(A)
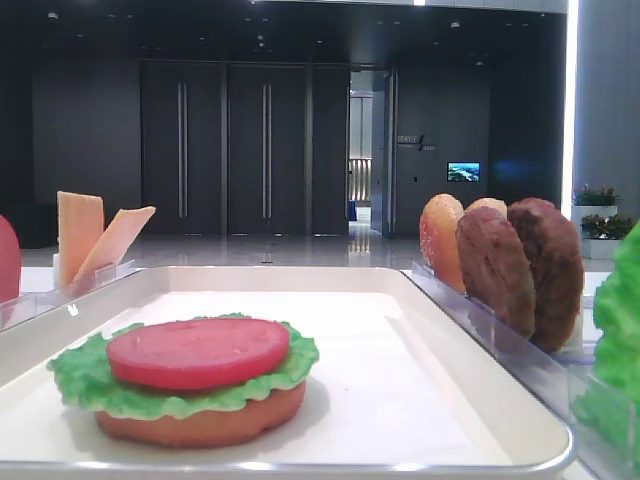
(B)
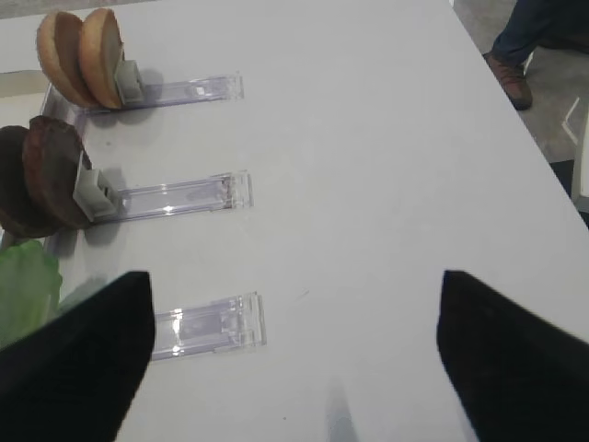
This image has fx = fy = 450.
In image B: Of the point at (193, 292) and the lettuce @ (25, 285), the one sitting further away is the point at (193, 292).
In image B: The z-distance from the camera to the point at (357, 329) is 330 millimetres.
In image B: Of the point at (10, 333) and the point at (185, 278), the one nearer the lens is the point at (10, 333).
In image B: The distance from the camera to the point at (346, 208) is 397 millimetres.
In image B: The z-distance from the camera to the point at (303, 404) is 300 millimetres.
